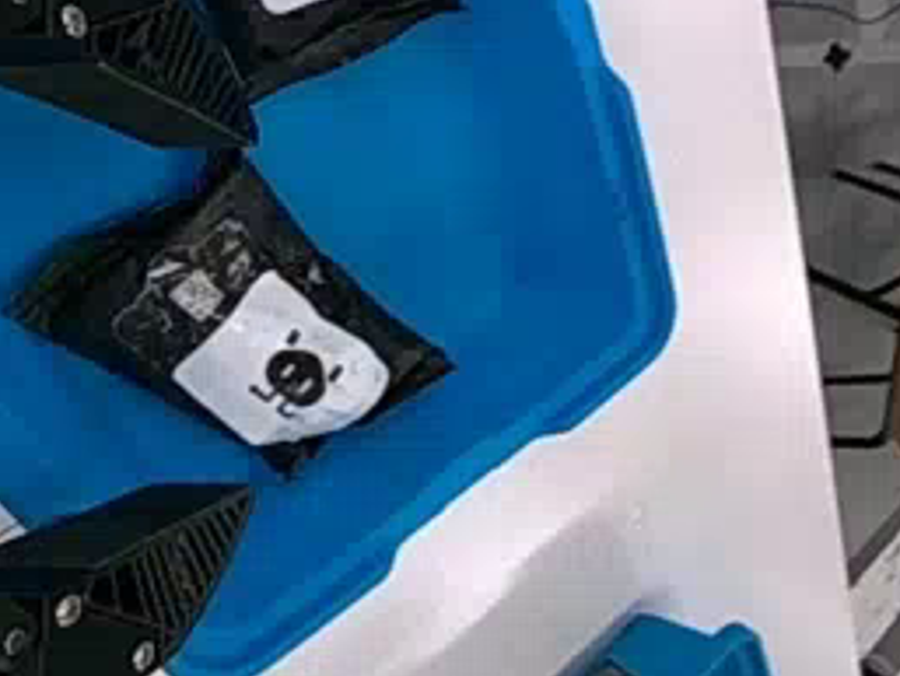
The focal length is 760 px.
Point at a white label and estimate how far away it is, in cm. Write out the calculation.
Pixel: (285, 376)
Endpoints: (236, 431), (330, 327)
Apparent span = √((330 − 236)² + (431 − 327)²) = 140 px
Real span ≈ 5.1 cm
Depth = focal length × real span / apparent span = 760 × 5.1 / 140 = 27.7 cm
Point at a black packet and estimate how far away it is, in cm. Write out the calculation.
Pixel: (197, 295)
Endpoints: (117, 226), (327, 432)
Apparent span = √((327 − 117)² + (432 − 226)²) = 294 px
Real span ≈ 10.6 cm
Depth = focal length × real span / apparent span = 760 × 10.6 / 294 = 27.4 cm
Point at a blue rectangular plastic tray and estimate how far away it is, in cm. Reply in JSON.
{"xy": [450, 159], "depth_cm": 33.4}
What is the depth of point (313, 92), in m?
0.291
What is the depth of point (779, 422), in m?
0.552
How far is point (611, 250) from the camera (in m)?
0.324
